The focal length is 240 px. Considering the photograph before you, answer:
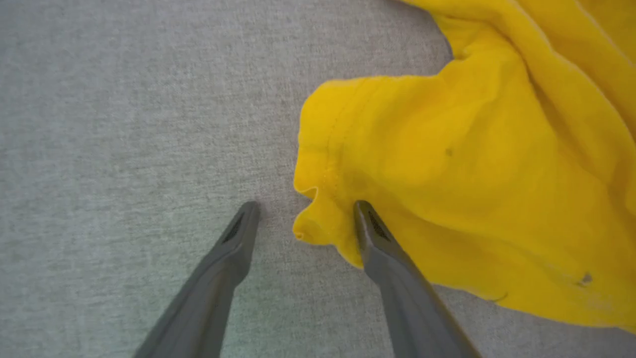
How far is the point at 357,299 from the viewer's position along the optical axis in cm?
10.1

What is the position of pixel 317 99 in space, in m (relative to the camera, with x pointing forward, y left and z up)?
(0.090, 0.000, 0.027)

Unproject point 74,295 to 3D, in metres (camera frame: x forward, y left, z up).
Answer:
(0.090, 0.093, -0.047)

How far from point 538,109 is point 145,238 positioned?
0.543 feet

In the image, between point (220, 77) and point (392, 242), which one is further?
point (220, 77)

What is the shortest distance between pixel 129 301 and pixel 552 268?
0.553ft

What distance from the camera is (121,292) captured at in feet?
0.30

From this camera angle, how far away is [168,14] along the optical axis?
0.11 m

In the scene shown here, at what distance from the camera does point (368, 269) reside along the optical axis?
81 mm

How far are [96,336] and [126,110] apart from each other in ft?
0.29

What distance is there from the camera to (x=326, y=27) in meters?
0.11

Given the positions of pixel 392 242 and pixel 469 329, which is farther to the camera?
pixel 469 329

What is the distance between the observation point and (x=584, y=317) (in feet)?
0.34

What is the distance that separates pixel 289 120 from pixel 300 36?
0.136ft

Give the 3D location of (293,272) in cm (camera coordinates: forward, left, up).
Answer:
(9.8, 0.9, -4.0)

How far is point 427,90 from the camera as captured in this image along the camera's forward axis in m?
0.09

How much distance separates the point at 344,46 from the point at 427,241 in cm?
9.3

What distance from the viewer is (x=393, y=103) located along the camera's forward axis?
0.09 m

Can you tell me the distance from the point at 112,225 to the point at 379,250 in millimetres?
100

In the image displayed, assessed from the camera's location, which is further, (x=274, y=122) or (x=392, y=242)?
(x=274, y=122)

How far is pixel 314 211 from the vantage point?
0.09 metres
